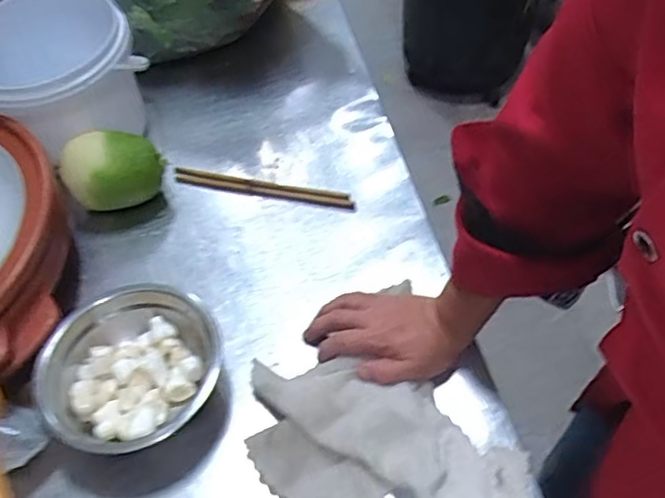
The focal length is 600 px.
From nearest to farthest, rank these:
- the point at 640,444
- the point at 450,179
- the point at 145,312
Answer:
the point at 640,444 → the point at 145,312 → the point at 450,179

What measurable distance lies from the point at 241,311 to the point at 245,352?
54 mm

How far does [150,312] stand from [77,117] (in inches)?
10.54

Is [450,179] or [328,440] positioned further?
[450,179]

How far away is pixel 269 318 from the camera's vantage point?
2.096ft

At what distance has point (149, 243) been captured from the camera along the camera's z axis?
71.0 cm

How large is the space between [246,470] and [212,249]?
0.27 metres

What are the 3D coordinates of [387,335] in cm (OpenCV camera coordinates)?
(5.2, 8.3, 57.9)

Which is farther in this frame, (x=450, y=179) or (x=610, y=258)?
(x=450, y=179)

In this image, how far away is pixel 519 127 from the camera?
42.3 centimetres

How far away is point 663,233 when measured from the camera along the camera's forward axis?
24.7cm

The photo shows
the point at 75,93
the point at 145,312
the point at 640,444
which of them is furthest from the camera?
the point at 75,93

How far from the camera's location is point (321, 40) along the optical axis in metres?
0.97

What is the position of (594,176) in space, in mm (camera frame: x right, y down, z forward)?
(185, -51, 439)

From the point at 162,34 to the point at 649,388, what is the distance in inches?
29.53

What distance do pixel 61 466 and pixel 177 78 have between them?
1.909 ft

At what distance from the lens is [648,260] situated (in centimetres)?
26.9

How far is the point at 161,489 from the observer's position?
1.734 ft

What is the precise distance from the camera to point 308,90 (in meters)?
0.89

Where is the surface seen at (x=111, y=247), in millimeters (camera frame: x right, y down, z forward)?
(-268, -2, 705)

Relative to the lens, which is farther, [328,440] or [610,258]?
[328,440]

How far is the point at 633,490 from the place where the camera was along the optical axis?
41.5 centimetres

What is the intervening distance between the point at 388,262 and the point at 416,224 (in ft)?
0.21
